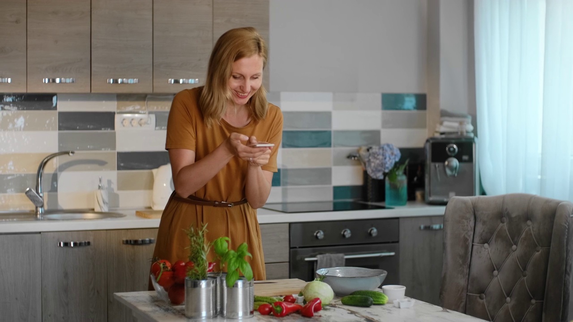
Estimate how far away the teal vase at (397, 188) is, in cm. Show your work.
Opposite edges: (398, 175), (398, 206)
Actual size ≈ 18.7 cm
Size in the image = 206 - 175 = 31 px
Focal length ≈ 650 px
Depth = focal length × actual size / size in the image = 650 × 18.7 / 31 = 392.1 cm
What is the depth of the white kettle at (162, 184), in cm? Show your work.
Opposite edges: (163, 165), (162, 210)
Actual size ≈ 25.4 cm
Size in the image = √((163 - 162)² + (210 - 165)²) = 45 px
Depth = focal length × actual size / size in the image = 650 × 25.4 / 45 = 366.9 cm
